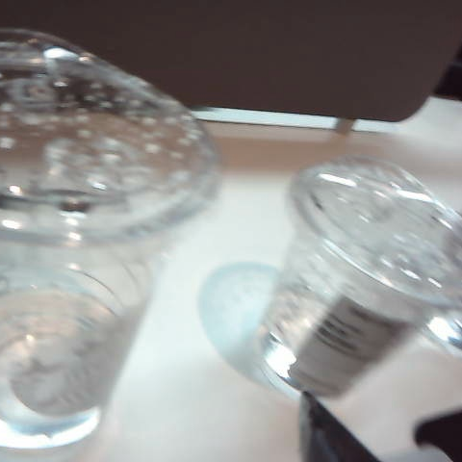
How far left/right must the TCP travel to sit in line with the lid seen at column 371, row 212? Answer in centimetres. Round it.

Right 10 cm

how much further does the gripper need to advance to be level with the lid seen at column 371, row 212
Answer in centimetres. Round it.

12 cm

